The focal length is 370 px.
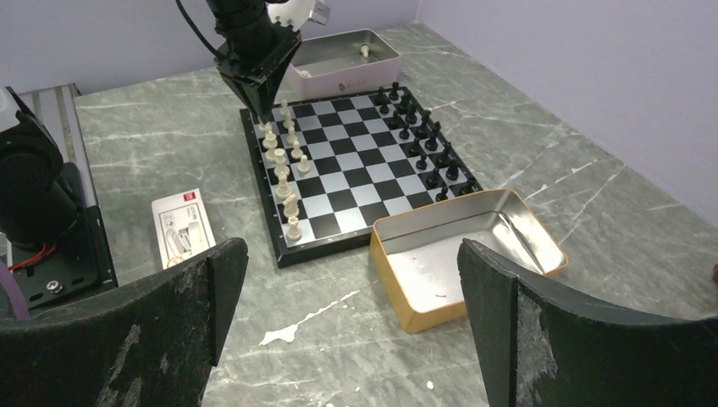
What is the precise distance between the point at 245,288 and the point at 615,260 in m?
0.447

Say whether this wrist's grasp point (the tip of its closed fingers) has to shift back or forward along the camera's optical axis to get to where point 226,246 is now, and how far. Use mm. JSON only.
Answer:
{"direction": "back", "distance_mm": 18}

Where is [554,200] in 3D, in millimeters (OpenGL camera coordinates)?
(266, 2, -515)

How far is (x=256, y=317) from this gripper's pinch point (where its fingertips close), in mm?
265

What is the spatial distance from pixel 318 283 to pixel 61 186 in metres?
0.313

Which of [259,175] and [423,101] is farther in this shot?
[423,101]

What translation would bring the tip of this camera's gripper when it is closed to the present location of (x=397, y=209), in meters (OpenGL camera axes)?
(0.045, 0.010, -0.310)

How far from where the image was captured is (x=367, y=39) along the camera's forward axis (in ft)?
2.345

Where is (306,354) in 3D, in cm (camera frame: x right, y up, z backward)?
(-5.7, -14.7, -35.2)

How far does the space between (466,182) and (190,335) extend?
1.448 ft

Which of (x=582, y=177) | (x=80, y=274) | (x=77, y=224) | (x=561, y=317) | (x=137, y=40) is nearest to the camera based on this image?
(x=561, y=317)

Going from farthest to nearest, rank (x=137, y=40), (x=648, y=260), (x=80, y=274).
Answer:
1. (x=137, y=40)
2. (x=648, y=260)
3. (x=80, y=274)

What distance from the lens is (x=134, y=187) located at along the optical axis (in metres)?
0.465

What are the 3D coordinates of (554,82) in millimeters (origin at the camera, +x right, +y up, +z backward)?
(331, 209, -641)

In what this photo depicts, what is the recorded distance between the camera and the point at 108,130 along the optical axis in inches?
20.82

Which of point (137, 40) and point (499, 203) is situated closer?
point (499, 203)

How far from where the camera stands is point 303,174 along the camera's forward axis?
1.581 feet

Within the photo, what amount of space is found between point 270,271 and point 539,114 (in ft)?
1.754

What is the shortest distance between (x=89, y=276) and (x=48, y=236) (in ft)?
0.202

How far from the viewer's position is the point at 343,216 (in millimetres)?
443

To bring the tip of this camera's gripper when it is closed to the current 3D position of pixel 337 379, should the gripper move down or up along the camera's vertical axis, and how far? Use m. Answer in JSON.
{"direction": "down", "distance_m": 0.146}

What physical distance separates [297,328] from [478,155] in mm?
370

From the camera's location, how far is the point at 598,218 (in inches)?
19.76

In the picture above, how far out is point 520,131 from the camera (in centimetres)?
61.3

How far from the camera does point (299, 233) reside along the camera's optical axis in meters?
0.416

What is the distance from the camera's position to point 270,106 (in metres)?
0.500
